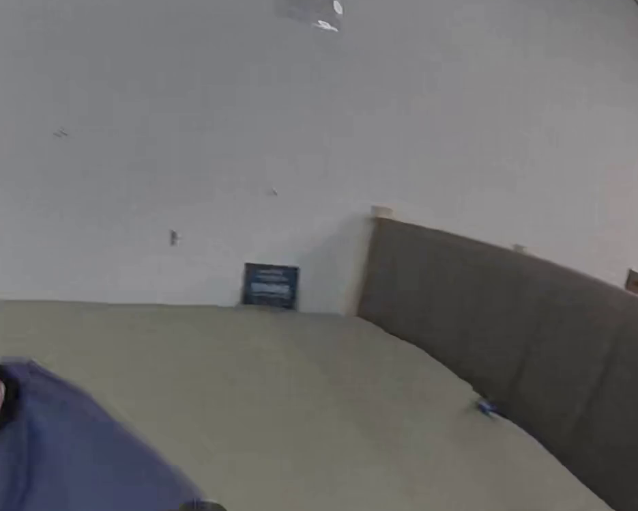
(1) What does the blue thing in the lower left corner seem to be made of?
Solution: Fabric
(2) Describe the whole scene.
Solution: A wide, flat greenish-beige surface that looks like a bed stretches across the lower part of the view, with a dark grey panel like a headboard along its right side. Behind it is a plain pale grey wall with a few small marks or fixtures, and a small dark rectangular item with lighter lettering stands against it. Something blue fills the lower left corner, and a tiny blue object lies near the base of the grey panel.
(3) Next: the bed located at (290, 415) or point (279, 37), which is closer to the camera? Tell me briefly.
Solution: the bed located at (290, 415)
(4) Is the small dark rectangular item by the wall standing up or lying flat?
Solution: It is standing up against the wall.
